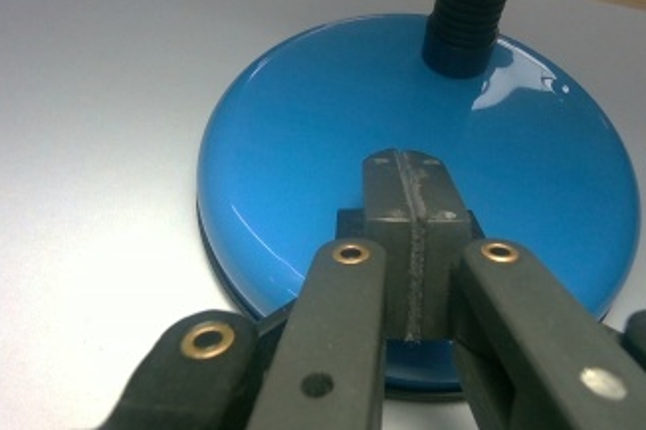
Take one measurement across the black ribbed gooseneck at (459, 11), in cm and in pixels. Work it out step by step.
Physical size: about 2.1 cm
Edge pixels: (434, 7), (498, 18)
Size in pixels = sqrt((498 - 434)^2 + (18 - 7)^2) = 65 px
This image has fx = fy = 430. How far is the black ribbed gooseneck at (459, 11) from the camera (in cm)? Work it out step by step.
Depth = focal length * physical size / size in pixels = 430 * 2.1 / 65 = 13.9 cm
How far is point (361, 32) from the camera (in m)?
0.159
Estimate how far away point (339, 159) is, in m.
0.126
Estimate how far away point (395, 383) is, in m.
0.108
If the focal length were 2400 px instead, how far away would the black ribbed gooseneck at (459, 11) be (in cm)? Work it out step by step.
Depth = focal length * physical size / size in pixels = 2400 * 2.1 / 65 = 77.5 cm
